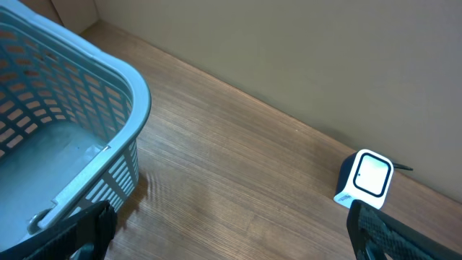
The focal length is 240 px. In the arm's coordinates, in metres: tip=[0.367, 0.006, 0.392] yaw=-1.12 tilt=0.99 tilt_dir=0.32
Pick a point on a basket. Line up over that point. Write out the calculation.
Basket: pixel (76, 96)
Where the gripper would land: (189, 254)
Gap right in the image: about -0.211 m
Gap up in the image: about 0.220 m
Image right, in the arm's axes = (cos(yaw), sin(yaw)) = (cos(-1.12), sin(-1.12)) = (0.436, -0.900)
Image up, in the arm's axes = (-sin(yaw), cos(yaw)) = (0.900, 0.436)
Move = gap right * image right + gap up * image up = -0.211 * (0.436, -0.900) + 0.220 * (0.900, 0.436) = (0.106, 0.286) m
Target = tip + move = (0.367, 0.006) + (0.106, 0.286) = (0.473, 0.292) m
Distance to move = sqrt(0.106^2 + 0.286^2) = 0.305 m
Lined up before moving (within 0.02 m)? 0.305 >= 0.02, so no
